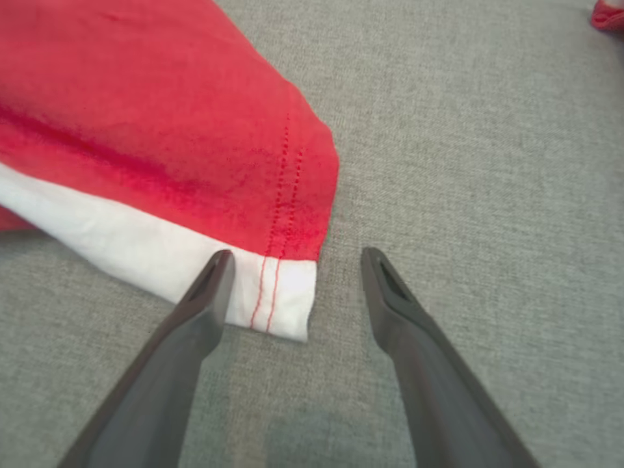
Measured from the camera, the farther of the surface at [515, 38] and the surface at [410, 132] is the surface at [515, 38].
The surface at [606, 292] lies at roughly twelve centimetres from the camera.
In the comparison between the surface at [281, 403] and the surface at [569, 216], the closer to the camera is the surface at [281, 403].
The surface at [552, 309] has a depth from the camera of eleven centimetres.
Measured from the camera, the surface at [581, 127] is fourteen centimetres away.
From the surface at [569, 216] to the surface at [581, 127] it is five centimetres.
